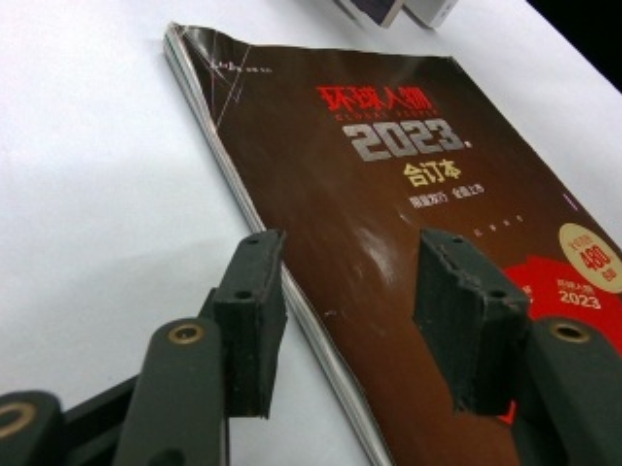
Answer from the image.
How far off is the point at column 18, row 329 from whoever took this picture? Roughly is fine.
4 inches

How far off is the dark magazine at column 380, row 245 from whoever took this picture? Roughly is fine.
7 inches

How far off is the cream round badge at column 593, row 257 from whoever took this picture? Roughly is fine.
9 inches

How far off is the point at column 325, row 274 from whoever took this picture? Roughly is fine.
6 inches

